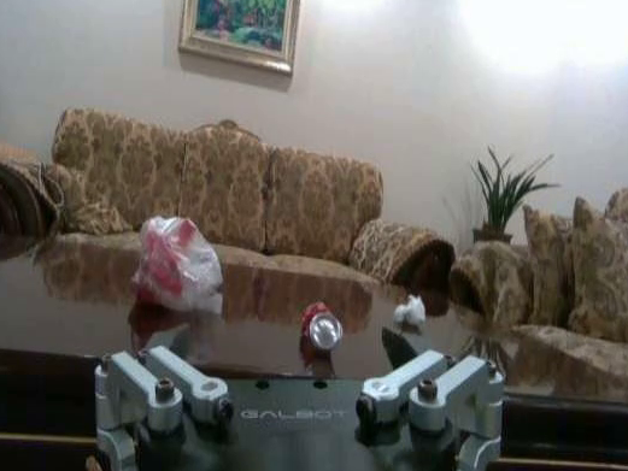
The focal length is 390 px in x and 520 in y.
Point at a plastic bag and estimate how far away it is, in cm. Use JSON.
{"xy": [178, 276], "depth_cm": 78.8}
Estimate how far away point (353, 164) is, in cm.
257.7
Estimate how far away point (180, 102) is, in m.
2.681
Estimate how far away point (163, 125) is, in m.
2.667
